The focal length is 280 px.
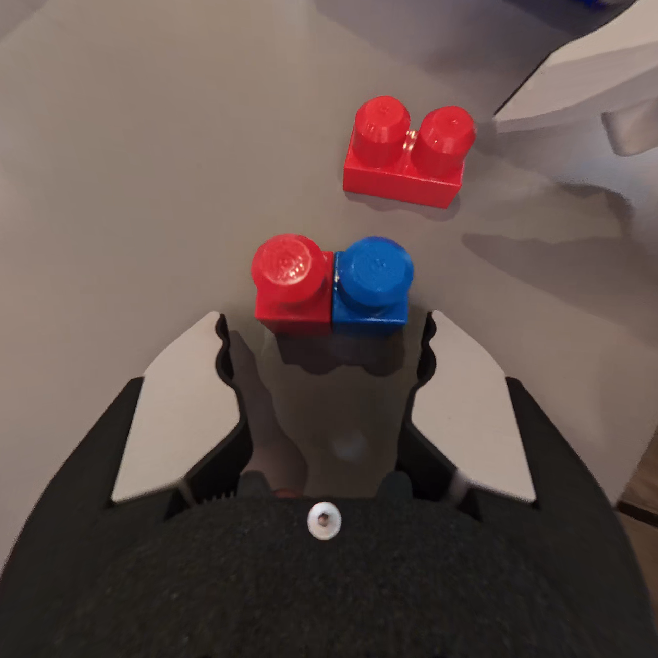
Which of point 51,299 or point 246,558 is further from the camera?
point 51,299

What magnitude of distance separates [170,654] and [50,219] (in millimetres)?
225

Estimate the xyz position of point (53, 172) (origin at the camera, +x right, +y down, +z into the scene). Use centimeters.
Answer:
(-17.3, -9.8, 17.3)

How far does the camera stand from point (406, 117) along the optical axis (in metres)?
0.132

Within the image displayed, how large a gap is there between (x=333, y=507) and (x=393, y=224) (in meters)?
0.150

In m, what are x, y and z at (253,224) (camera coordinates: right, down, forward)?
(-0.045, -0.062, 0.164)

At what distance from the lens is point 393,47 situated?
0.619 ft

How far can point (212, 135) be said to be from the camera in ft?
0.581

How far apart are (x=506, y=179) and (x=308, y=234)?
124 millimetres

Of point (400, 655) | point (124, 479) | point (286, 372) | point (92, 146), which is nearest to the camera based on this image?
point (400, 655)

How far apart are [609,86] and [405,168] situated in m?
0.077

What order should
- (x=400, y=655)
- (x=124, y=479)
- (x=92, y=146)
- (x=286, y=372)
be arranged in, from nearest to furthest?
(x=400, y=655), (x=124, y=479), (x=286, y=372), (x=92, y=146)

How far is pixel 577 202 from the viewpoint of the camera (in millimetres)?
162

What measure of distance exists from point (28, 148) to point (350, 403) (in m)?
0.258

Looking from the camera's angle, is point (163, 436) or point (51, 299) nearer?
point (163, 436)

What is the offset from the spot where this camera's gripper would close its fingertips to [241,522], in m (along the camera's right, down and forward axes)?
(-0.014, 0.044, -0.094)

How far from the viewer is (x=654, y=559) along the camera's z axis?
15.4 centimetres

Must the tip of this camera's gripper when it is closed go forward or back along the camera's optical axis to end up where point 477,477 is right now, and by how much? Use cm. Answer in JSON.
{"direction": "back", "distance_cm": 8.4}

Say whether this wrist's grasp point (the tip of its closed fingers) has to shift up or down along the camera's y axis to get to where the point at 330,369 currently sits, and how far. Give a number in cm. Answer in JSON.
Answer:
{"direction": "down", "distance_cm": 3.1}

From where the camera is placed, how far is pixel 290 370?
0.146 meters

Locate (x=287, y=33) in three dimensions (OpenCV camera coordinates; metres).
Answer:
(-0.029, -0.207, 0.193)

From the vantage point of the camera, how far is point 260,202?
0.167 m

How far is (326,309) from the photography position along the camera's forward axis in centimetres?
11.2

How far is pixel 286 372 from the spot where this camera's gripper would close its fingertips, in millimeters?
39

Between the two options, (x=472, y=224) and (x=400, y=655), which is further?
(x=472, y=224)

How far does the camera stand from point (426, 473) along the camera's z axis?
6.8cm

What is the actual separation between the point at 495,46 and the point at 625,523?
31.2 centimetres
